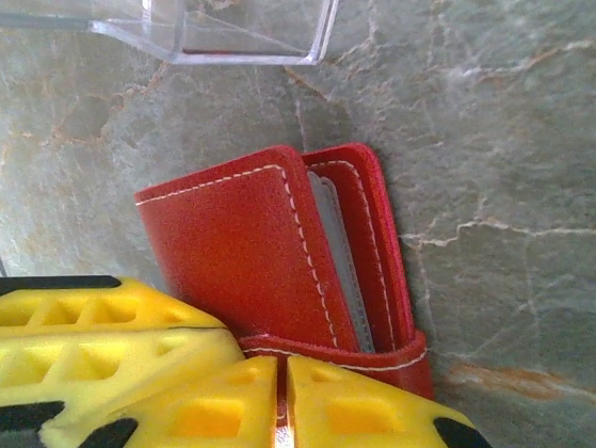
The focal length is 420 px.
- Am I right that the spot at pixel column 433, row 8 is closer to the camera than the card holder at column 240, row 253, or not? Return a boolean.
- true
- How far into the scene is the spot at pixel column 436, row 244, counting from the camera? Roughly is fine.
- Depth: 8 cm.
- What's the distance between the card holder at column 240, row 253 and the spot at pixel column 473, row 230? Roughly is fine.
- Around 5 cm, point to point.
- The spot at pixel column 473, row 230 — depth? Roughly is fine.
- I'd estimate 8 cm.
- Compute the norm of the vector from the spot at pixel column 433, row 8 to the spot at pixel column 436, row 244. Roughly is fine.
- Roughly 4 cm.
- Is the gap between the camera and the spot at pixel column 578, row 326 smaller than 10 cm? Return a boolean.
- true
